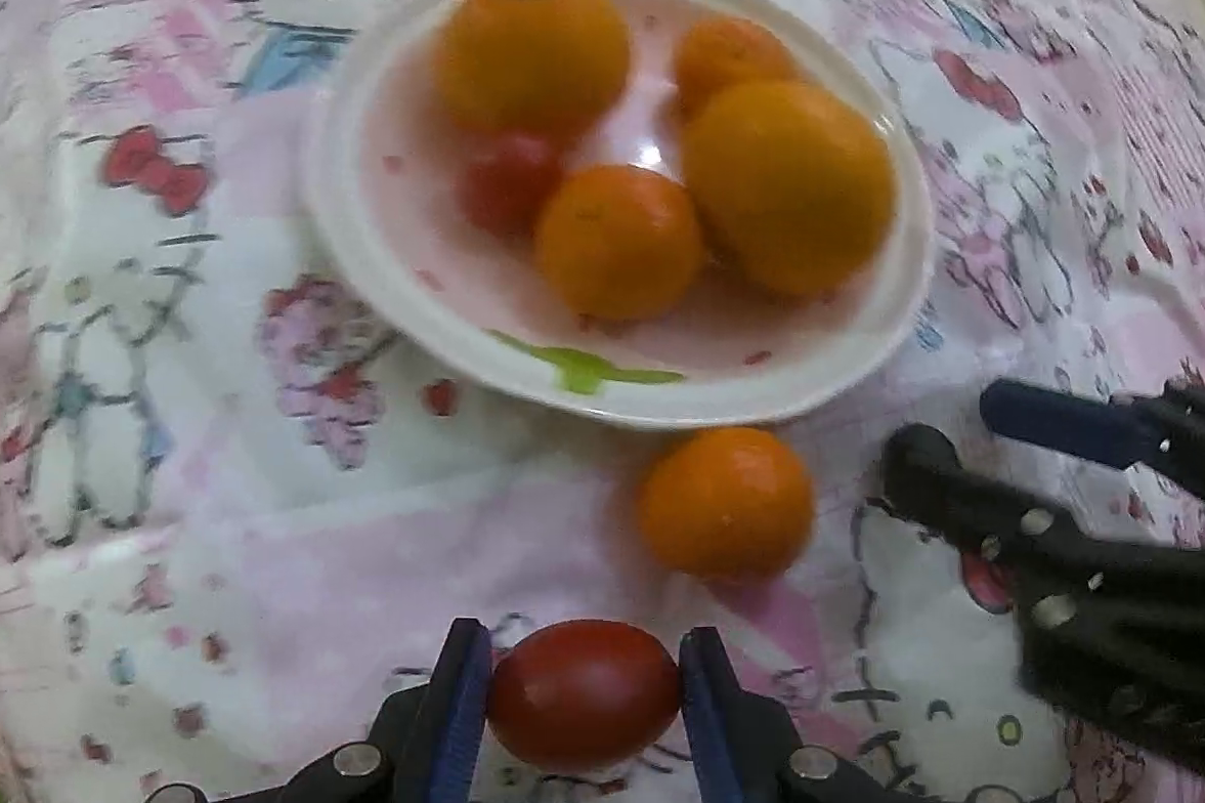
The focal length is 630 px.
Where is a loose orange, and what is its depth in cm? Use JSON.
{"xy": [725, 501], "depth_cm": 13.7}
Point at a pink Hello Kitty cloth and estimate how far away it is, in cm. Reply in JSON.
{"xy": [168, 439], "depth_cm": 13.5}
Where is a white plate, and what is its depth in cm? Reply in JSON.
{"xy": [835, 379], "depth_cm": 15.4}
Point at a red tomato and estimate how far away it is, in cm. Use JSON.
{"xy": [584, 695], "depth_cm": 10.7}
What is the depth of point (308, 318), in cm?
15.4
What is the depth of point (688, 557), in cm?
14.1
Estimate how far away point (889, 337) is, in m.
0.160
